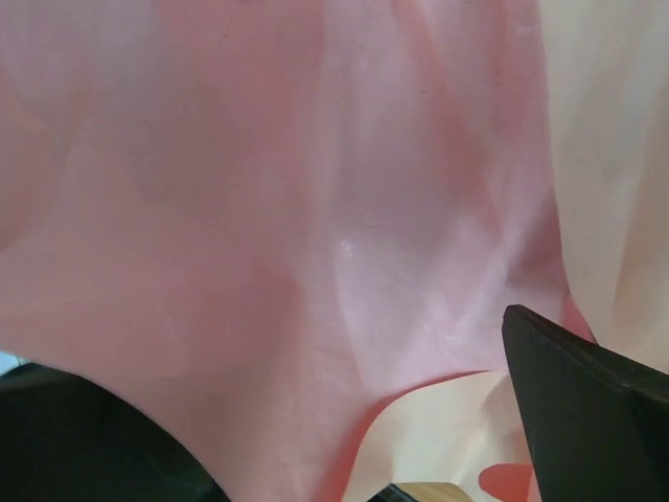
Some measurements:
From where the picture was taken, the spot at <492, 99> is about 122 mm away.
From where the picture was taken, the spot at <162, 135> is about 150 mm away.
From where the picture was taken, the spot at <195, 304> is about 175 mm away.
